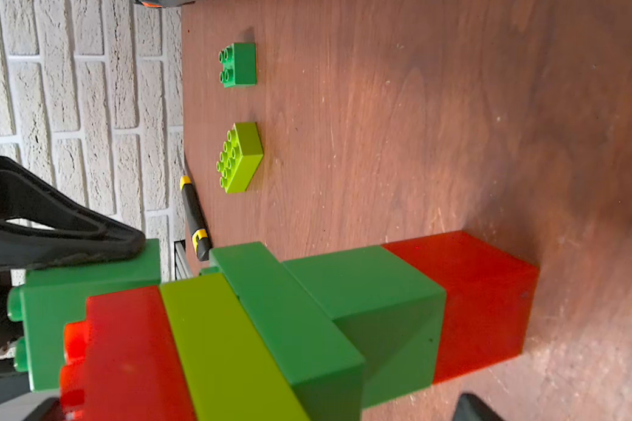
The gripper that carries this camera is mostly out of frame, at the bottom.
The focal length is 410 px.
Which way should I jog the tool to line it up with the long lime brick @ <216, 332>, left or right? left
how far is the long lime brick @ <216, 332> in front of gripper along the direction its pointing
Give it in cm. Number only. 0.9
